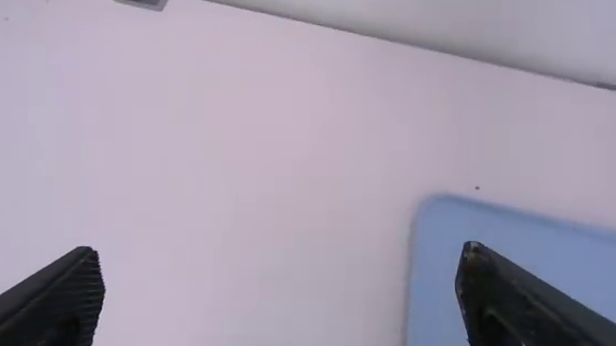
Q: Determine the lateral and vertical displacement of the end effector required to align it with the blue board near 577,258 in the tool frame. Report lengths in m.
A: Right: 0.280 metres, down: 0.225 metres.
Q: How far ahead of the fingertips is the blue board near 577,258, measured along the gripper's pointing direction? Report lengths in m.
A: 0.228 metres.
